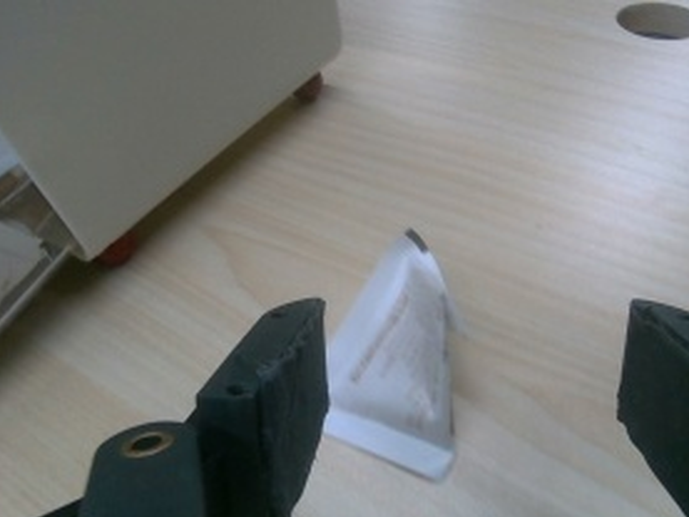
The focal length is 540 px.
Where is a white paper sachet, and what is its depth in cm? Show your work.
Location: (386, 351)
Opposite edges: (390, 457), (394, 241)
Size in the image = √((394 - 390)² + (457 - 241)²) = 216 px
True size ≈ 6.6 cm
Depth = focal length · true size / size in the image = 540 · 6.6 / 216 = 16.5 cm
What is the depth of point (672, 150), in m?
0.232
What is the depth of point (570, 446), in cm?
14.9
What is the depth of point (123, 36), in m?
0.161
